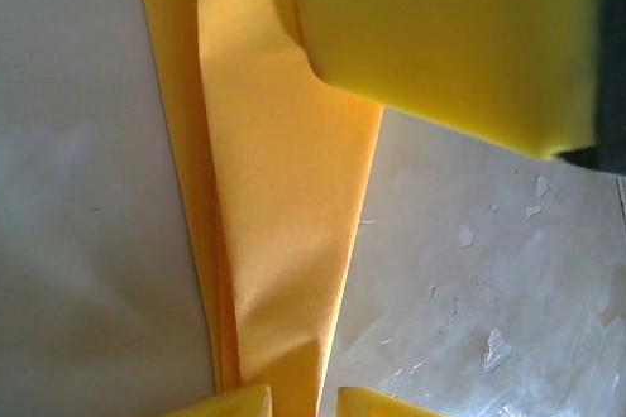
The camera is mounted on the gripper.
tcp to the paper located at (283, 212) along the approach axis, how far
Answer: 1.1 cm.
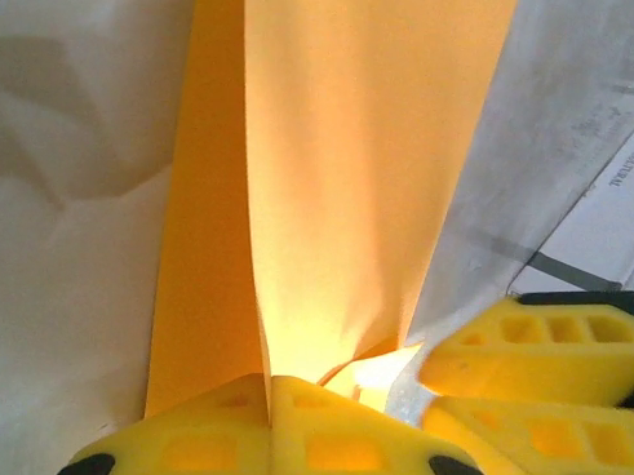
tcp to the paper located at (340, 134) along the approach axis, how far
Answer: 2.7 cm.
